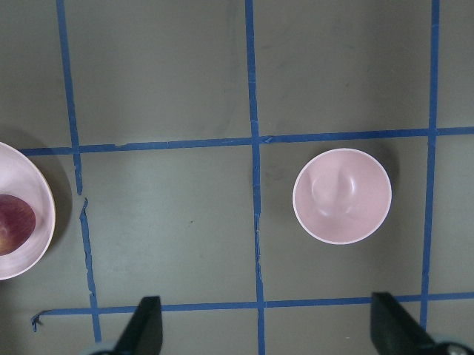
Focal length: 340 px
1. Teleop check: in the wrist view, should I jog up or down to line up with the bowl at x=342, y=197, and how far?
0.1cm up
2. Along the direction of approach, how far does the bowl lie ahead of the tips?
30.7cm
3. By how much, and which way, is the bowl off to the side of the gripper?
12.6cm to the right
